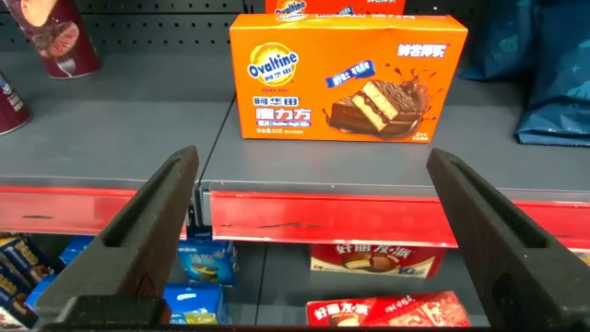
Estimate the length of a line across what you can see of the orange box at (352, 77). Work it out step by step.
Physical size ~ 17.5 cm
Edge pixels: (234, 76), (451, 79)
Apparent size = sqrt((451 - 234)**2 + (79 - 76)**2) = 217 px
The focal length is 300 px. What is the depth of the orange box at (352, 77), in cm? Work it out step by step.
Depth = focal length * physical size / apparent size = 300 * 17.5 / 217 = 24.2 cm
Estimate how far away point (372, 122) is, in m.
0.267
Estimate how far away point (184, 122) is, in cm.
31.6
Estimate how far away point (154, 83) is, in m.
0.390
